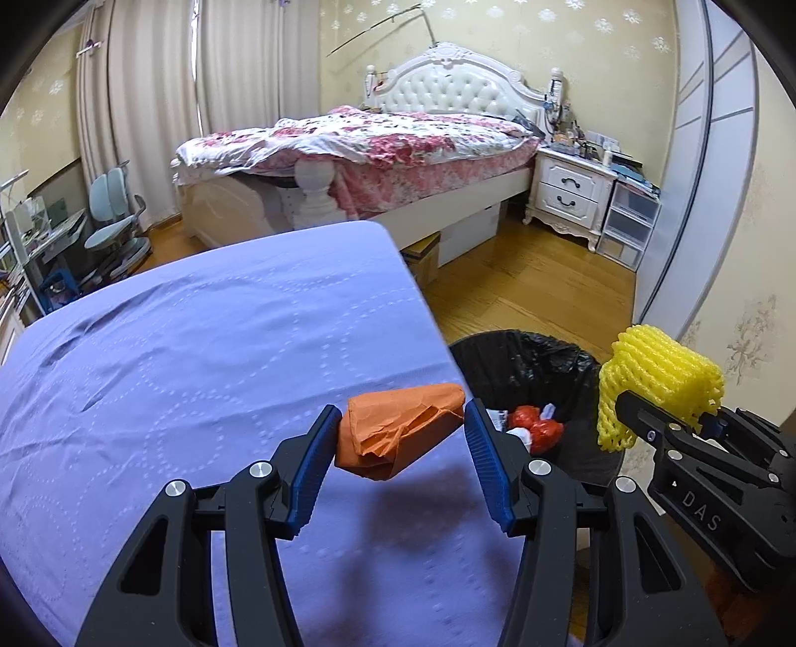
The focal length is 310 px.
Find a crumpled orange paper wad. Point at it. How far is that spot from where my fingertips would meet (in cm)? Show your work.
Where the fingertips would meet: pixel (399, 414), depth ~ 13.1 cm
Crumpled orange paper wad: pixel (398, 431), depth ~ 10.3 cm
Forward = object depth - fingertip depth = 10.3 - 13.1 = -2.8 cm
Right of the fingertips ~ 0.0 cm
Down from the fingertips ~ -0.1 cm
Total distance = sqrt(forward**2 + right**2 + down**2) = sqrt((-2.8)**2 + 0.0**2 + (-0.1)**2) = 2.8 cm
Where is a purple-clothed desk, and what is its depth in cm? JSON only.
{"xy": [199, 349], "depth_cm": 21.1}
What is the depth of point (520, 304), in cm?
121.6
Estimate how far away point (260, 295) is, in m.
0.259
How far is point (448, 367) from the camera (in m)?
0.196
